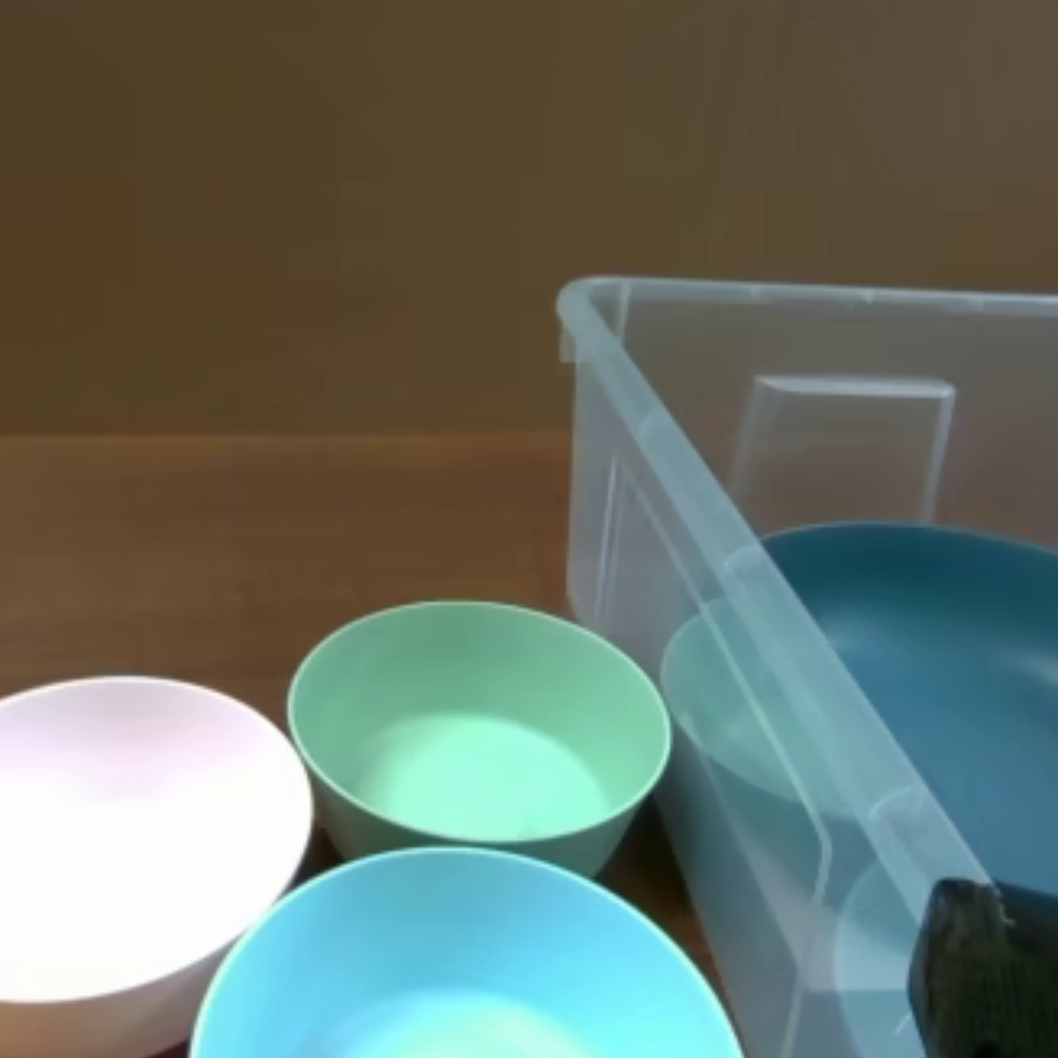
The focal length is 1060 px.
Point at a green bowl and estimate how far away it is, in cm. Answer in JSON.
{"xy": [483, 732], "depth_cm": 38.3}
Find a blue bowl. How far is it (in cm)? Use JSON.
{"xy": [454, 998], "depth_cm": 27.8}
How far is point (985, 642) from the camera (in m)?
0.408
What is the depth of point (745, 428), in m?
0.462
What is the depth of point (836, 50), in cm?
54.9
